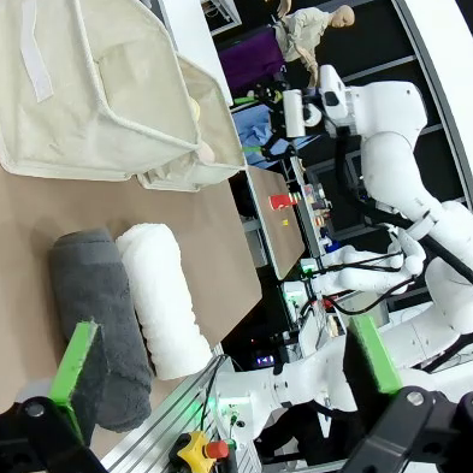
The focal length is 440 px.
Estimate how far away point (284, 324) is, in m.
2.028
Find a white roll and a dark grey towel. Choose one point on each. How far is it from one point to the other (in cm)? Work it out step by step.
White roll: pixel (178, 347), depth ~ 54.3 cm
Dark grey towel: pixel (90, 283), depth ~ 40.6 cm
Gap across the image ~ 12.8 cm
Depth gap = 54.3 - 40.6 = 13.7 cm
Total distance = sqrt(gap across the image**2 + depth gap**2) = sqrt(12.8**2 + 13.7**2) = 18.7 cm
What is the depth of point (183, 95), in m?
0.648
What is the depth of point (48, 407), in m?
0.103
